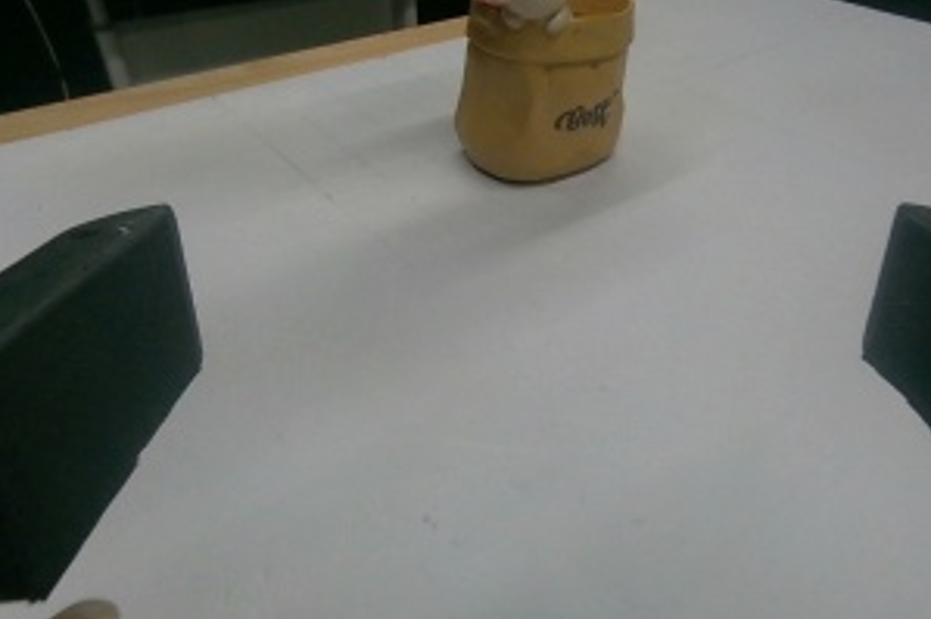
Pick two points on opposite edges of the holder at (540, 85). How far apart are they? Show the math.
Actual size ≈ 7.5 cm
Opposite edges: (464, 70), (622, 92)
Size in pixels = √((622 - 464)² + (92 - 70)²) = 160 px
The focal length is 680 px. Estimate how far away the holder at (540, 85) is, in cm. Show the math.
Distance = focal length · actual size / size in pixels = 680 · 7.5 / 160 = 31.9 cm
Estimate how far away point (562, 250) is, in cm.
28.6
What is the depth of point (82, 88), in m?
1.484
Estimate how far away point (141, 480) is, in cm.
18.9
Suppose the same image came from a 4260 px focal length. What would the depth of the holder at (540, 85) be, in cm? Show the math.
Distance = focal length · actual size / size in pixels = 4260 · 7.5 / 160 = 199.7 cm
